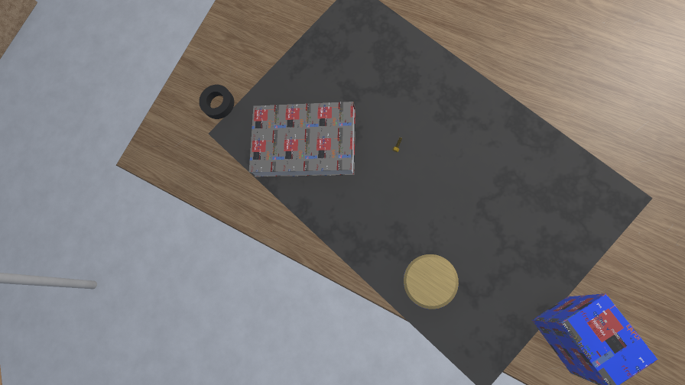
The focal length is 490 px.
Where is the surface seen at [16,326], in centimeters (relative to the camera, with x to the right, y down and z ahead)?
(-111.7, 46.0, 167.9)

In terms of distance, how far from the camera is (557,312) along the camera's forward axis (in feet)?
2.186

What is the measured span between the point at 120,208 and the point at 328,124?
118.5 cm

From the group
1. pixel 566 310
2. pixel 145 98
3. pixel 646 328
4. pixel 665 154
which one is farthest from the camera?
pixel 145 98

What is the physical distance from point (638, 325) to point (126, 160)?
0.891 meters

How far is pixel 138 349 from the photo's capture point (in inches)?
62.80

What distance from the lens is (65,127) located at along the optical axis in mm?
1834

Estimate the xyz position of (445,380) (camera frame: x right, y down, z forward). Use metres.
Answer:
(0.301, 0.551, 1.433)

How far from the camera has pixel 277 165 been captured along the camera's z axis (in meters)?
0.824

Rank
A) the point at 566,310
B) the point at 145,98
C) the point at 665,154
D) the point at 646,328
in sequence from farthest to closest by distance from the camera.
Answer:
the point at 145,98
the point at 665,154
the point at 646,328
the point at 566,310

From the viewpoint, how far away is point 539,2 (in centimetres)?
85.4

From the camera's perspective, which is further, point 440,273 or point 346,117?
point 346,117

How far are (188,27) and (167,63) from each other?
161mm

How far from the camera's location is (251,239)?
5.322 feet

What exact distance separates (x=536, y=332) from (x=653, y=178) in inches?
11.88

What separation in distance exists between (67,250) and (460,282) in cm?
149.1

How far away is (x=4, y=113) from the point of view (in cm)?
189.1

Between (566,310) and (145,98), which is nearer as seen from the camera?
(566,310)

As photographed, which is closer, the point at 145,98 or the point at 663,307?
the point at 663,307

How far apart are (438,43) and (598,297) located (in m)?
0.495

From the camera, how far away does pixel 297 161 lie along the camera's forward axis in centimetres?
82.0

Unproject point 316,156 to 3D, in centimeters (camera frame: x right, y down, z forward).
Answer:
(-4.4, -5.9, 81.7)

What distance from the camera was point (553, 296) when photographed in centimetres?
74.0
